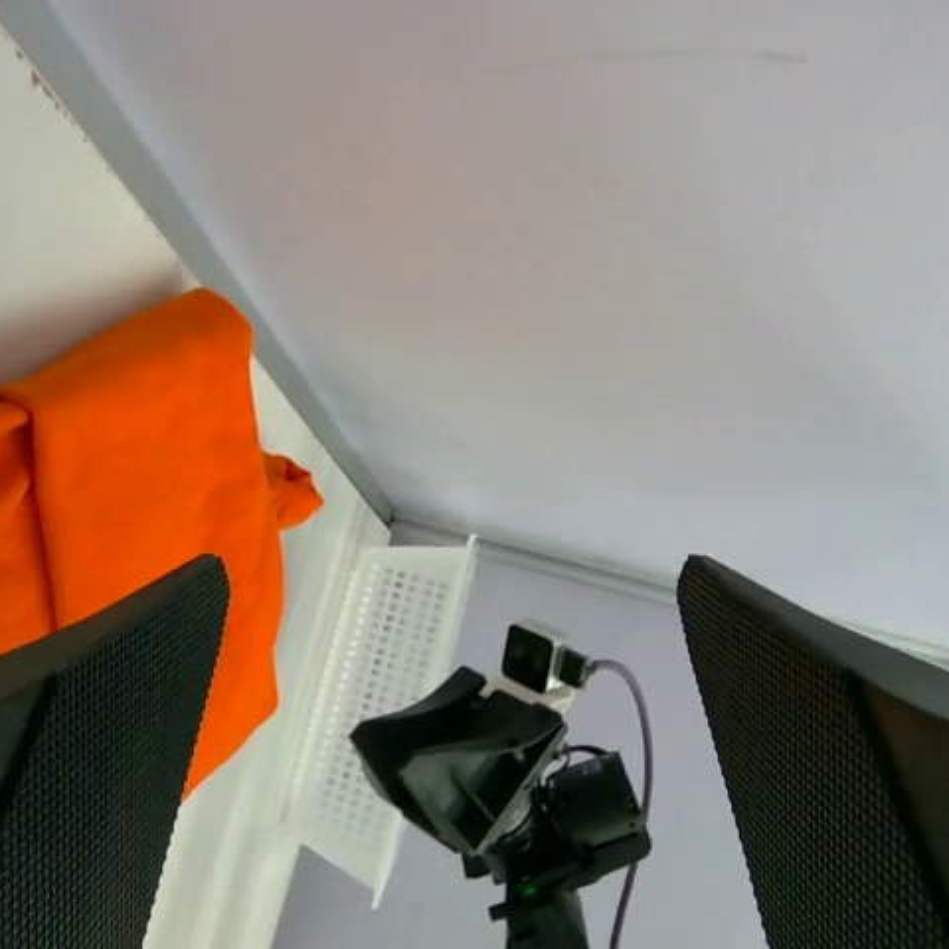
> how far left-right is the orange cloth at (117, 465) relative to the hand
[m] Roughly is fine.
0.11 to the left
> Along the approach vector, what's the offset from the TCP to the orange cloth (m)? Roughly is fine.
0.08
